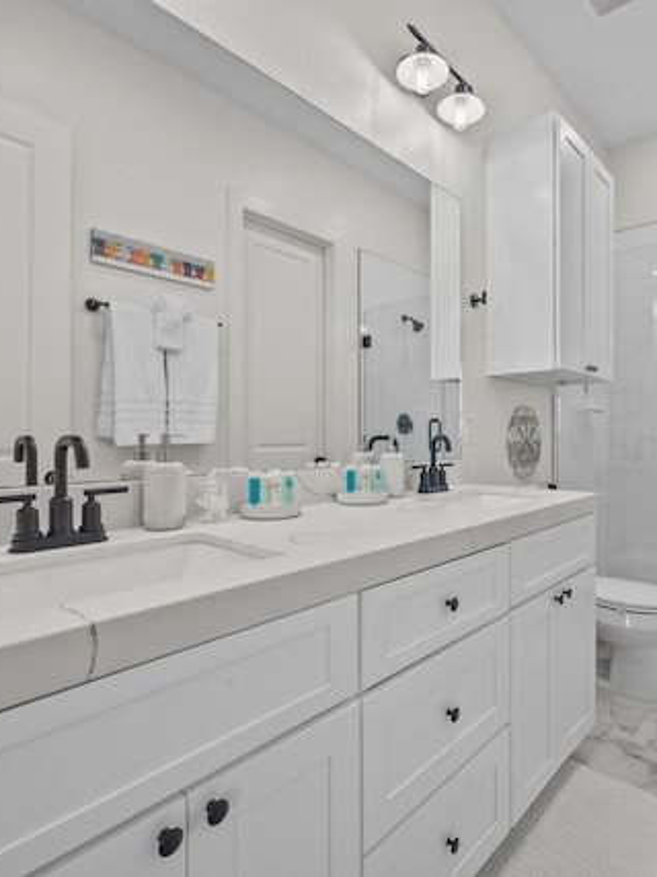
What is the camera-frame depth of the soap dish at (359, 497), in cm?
155.6
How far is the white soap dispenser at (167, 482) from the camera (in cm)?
109.8
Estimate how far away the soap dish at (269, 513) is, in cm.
128.2
